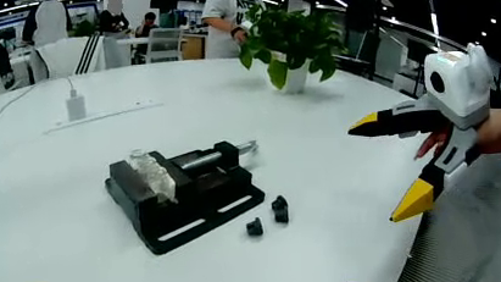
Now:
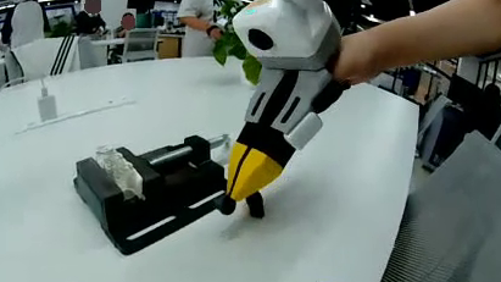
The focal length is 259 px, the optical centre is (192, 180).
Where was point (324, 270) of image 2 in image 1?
[347, 273]
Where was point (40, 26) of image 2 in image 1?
[63, 24]
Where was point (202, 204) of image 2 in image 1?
[231, 208]
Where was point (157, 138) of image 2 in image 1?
[185, 141]
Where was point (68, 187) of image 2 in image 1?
[100, 188]
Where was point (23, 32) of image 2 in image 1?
[47, 30]
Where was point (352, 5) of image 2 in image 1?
[374, 7]
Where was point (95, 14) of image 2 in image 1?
[118, 13]
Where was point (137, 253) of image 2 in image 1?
[168, 253]
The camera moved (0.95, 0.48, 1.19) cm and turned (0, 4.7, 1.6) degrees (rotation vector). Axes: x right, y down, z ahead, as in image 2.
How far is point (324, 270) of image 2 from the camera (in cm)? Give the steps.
Same point in image 1: (347, 273)
Lens distortion: too large to triangulate
Estimated depth ≈ 20.5 cm
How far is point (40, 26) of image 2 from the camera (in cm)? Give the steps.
Same point in image 1: (63, 24)
Lens distortion: too large to triangulate
Estimated depth ≈ 174.7 cm
